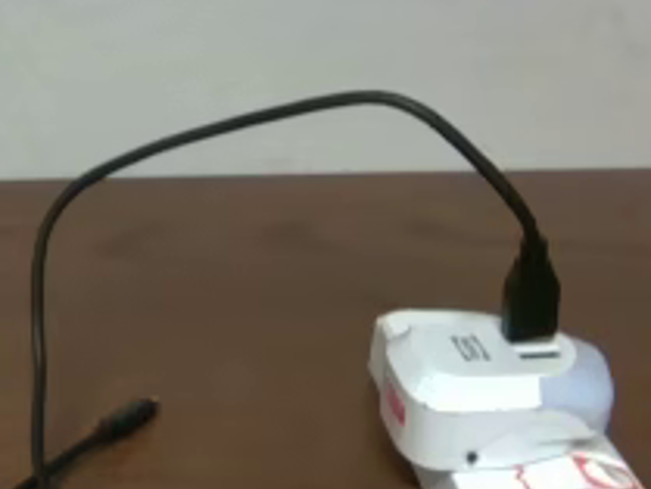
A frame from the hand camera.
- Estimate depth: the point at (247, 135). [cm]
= 61.0
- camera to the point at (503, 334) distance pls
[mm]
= 370
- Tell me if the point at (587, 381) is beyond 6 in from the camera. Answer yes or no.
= Yes.
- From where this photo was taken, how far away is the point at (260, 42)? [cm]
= 58.8
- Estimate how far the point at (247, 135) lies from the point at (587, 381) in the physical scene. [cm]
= 30.2
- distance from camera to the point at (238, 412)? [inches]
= 16.0
